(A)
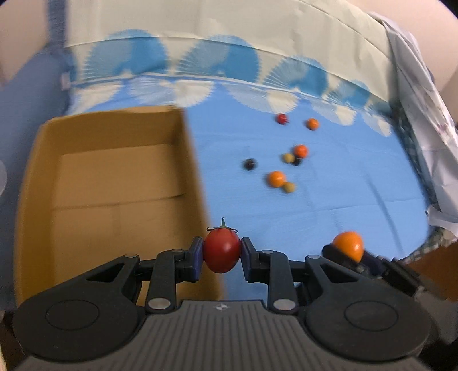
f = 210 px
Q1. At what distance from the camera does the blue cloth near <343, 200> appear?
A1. roughly 0.498 meters

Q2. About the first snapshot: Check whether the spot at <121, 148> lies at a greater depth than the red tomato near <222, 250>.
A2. yep

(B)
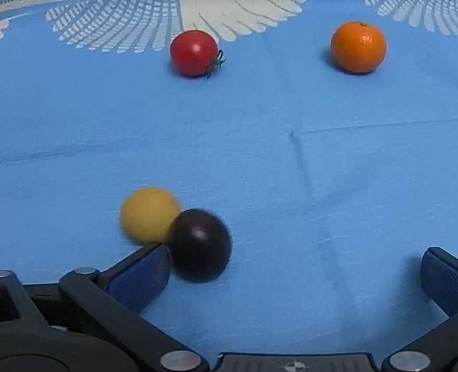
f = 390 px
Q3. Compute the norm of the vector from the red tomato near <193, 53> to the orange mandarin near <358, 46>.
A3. roughly 0.108 meters

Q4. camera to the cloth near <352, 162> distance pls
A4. roughly 0.187 meters

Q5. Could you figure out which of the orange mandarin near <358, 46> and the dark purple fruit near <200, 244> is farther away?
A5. the orange mandarin

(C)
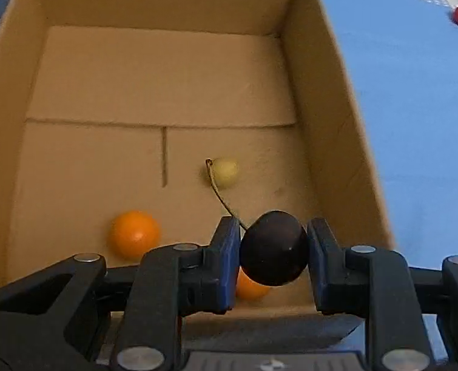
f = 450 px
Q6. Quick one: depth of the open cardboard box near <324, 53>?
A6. roughly 0.381 meters

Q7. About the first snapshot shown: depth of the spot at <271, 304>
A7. roughly 0.060 meters

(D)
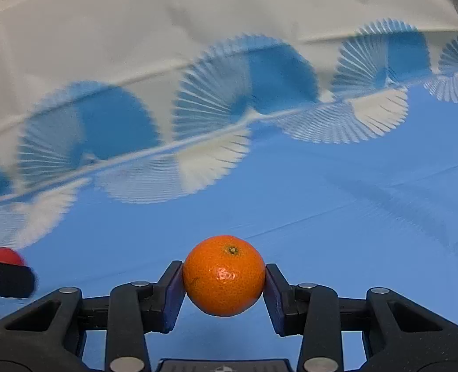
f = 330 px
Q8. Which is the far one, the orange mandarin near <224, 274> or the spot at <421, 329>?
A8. the orange mandarin near <224, 274>

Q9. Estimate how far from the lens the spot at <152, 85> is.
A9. roughly 0.524 meters

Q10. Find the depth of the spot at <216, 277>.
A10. roughly 0.122 meters

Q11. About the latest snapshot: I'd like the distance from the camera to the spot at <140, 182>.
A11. roughly 0.501 meters

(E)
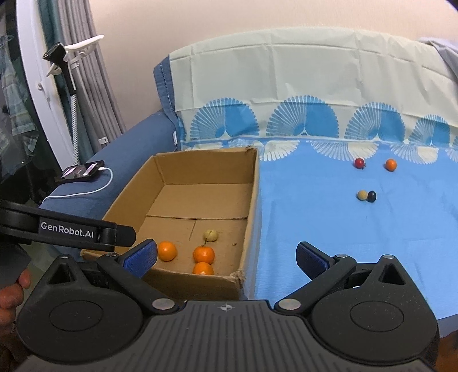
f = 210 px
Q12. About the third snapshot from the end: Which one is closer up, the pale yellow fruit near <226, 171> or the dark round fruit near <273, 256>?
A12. the dark round fruit

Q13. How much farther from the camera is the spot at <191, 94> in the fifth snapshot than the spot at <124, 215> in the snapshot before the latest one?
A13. 0.312 meters

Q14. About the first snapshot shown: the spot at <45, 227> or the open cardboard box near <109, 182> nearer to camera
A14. the spot at <45, 227>

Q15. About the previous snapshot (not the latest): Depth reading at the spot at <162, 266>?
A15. roughly 0.360 meters

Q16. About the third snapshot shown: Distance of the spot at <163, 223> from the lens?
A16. roughly 0.374 meters

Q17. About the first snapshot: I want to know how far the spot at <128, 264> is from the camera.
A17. roughly 0.085 meters

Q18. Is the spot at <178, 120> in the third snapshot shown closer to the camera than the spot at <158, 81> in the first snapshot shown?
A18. yep

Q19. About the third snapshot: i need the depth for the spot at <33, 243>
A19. roughly 0.342 meters

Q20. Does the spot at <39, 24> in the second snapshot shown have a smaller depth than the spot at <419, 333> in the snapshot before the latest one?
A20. nope

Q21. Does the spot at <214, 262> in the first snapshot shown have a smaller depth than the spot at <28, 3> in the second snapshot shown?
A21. yep

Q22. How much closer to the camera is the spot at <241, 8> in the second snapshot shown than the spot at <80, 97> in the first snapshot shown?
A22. 0.179 meters

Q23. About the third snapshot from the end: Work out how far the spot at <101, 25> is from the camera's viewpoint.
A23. roughly 0.463 meters

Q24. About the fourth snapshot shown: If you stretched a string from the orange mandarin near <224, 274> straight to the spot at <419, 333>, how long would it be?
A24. roughly 0.076 meters

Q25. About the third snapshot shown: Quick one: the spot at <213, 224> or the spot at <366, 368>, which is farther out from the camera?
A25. the spot at <213, 224>

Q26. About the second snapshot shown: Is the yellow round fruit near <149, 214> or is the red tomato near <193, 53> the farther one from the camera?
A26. the red tomato

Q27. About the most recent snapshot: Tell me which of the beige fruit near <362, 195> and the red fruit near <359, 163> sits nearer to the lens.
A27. the beige fruit

